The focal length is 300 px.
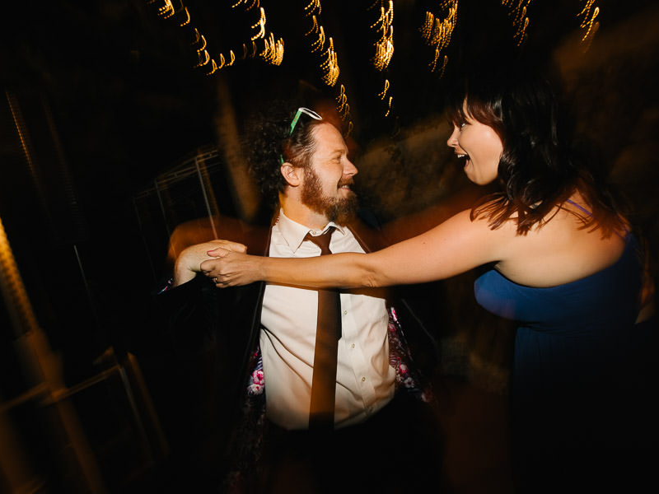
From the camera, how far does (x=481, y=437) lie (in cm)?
325

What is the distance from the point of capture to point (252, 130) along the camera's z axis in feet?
7.42

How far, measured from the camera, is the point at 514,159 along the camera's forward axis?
132 cm

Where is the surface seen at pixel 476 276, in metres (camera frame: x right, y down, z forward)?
(1.78, 0.36, 3.59)

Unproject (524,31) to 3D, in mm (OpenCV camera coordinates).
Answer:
(2871, -3174, 4339)

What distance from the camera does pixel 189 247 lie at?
1620 mm

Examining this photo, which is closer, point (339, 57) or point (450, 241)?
point (450, 241)

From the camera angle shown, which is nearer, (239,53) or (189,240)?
(189,240)

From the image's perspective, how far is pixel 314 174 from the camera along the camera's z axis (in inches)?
74.5

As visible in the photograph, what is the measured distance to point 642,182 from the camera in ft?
9.70

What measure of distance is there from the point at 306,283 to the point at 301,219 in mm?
520

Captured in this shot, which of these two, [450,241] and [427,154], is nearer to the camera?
[450,241]

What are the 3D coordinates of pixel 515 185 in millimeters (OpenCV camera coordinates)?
(812, -268, 1289)

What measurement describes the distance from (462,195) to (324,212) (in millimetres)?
2565

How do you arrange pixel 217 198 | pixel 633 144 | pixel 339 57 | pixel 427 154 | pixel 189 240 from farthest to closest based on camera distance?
pixel 339 57
pixel 217 198
pixel 427 154
pixel 633 144
pixel 189 240

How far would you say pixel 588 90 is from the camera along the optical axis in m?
3.17

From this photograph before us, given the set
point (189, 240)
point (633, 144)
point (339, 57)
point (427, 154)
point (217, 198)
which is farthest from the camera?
point (339, 57)

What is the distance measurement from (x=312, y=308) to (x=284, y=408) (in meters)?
0.56

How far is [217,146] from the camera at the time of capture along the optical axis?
403 centimetres

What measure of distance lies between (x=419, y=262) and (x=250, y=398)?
122cm

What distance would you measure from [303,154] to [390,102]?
4.13m

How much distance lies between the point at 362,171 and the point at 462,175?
1443mm

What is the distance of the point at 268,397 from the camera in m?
1.70
